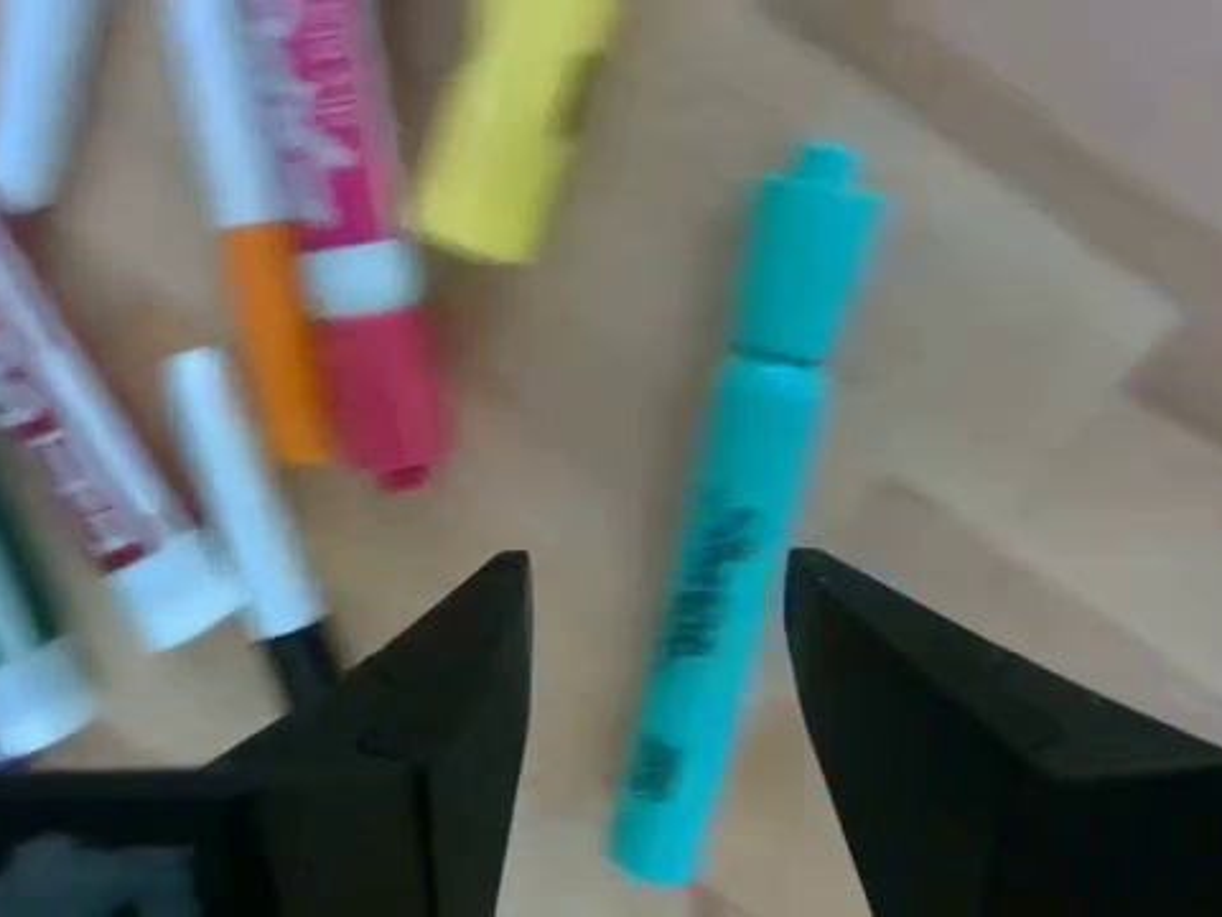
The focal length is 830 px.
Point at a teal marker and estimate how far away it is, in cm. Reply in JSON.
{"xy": [734, 607], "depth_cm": 12.8}
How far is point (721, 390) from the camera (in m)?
0.121
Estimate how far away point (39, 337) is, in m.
0.131
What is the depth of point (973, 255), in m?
0.123
